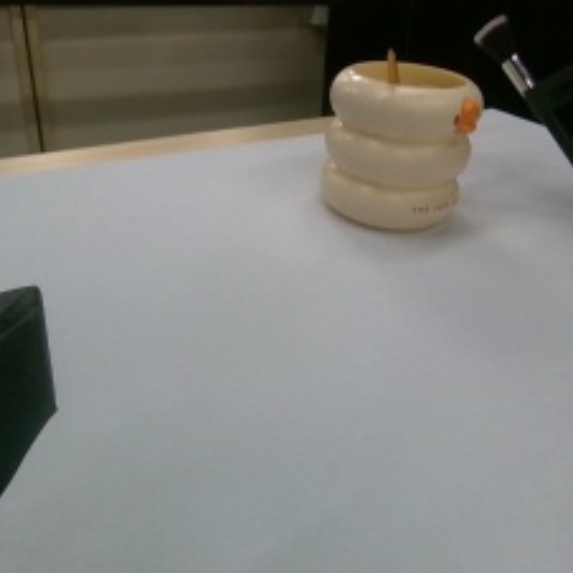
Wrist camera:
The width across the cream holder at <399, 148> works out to 10 cm.
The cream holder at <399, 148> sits 36 cm from the camera.
